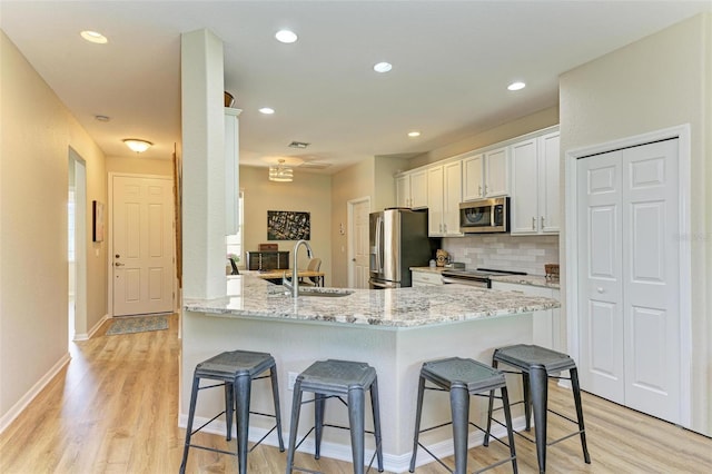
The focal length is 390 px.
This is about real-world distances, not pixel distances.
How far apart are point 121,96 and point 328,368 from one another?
10.5ft

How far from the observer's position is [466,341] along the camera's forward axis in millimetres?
2270

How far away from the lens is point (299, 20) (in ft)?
7.67

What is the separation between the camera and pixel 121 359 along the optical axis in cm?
392

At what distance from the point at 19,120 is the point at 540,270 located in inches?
187

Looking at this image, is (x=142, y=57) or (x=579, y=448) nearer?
(x=579, y=448)

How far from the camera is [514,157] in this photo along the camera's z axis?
13.5 ft

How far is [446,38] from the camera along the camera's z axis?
2.57 m

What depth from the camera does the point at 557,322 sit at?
10.8 feet

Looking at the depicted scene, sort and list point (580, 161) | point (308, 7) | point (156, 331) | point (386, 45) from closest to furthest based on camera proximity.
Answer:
point (308, 7) < point (386, 45) < point (580, 161) < point (156, 331)

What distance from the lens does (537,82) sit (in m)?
3.34

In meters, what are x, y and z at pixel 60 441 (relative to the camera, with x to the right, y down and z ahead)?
(-1.79, 1.24, 2.35)

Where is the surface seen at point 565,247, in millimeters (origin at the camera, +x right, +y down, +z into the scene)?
(1714, 86, 3160)

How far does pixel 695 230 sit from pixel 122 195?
6872 mm

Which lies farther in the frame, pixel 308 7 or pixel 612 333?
pixel 612 333

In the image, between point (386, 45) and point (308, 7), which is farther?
point (386, 45)

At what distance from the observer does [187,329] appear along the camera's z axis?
247cm

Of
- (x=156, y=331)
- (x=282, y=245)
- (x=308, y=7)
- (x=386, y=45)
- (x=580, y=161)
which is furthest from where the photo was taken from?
(x=282, y=245)

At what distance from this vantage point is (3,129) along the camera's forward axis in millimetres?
2490

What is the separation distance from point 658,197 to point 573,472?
1829mm

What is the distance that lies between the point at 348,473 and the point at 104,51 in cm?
312

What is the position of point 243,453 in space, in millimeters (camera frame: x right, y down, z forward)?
(-550, 1053, 1882)

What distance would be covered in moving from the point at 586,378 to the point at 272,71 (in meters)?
3.47
